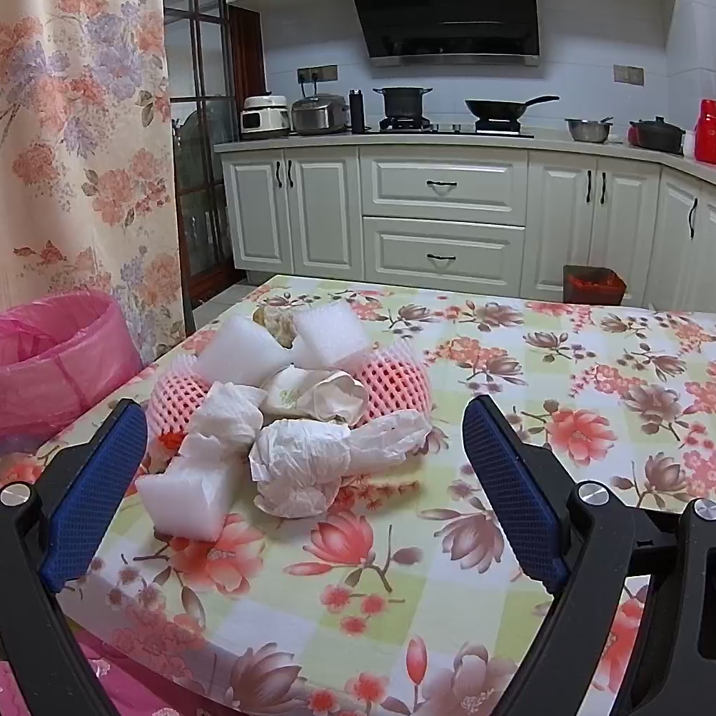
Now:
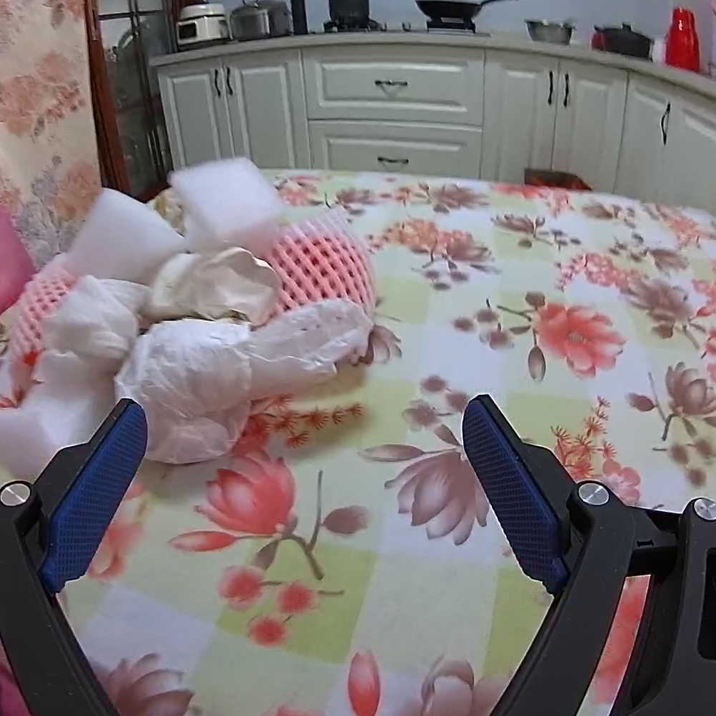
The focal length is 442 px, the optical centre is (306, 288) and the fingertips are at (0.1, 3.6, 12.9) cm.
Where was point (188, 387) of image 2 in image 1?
[309, 466]
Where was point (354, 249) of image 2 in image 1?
[418, 370]
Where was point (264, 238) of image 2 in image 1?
[356, 361]
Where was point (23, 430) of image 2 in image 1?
[186, 495]
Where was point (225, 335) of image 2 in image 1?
[334, 433]
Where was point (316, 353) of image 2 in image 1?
[393, 446]
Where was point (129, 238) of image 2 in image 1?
[253, 354]
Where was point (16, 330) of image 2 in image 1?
[155, 414]
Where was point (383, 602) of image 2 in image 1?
[430, 608]
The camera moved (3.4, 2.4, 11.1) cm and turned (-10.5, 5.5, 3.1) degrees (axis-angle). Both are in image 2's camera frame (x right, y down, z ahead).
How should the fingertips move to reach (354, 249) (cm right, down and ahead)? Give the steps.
In image 1: (418, 370)
Lens distortion: too large to triangulate
Depth by eye ~ 28.9 cm
Right of the camera = (x - centre x) * depth / focal length = (354 - 306) * 28.9 / 442 = 3.1 cm
Down from the camera = (y - centre y) * depth / focal length = (249 - 288) * 28.9 / 442 = -2.5 cm
Offset = (right, down, depth) - fingertips = (3.1, -2.5, 28.9) - (0.1, 3.6, 12.9) = (3.0, -6.1, 16.0) cm
Would the fingertips close on that exact spot? no
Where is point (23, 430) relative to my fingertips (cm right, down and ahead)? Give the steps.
In image 1: (186, 495)
Lens distortion: too large to triangulate
Depth by eye ~ 17.6 cm
Right of the camera ~ -13.9 cm
Down from the camera ~ 7.0 cm
Offset = (right, down, depth) - fingertips = (-13.9, 7.0, 17.6) - (0.1, 3.6, 12.9) = (-14.0, 3.4, 4.7) cm
Would the fingertips close on that exact spot? no
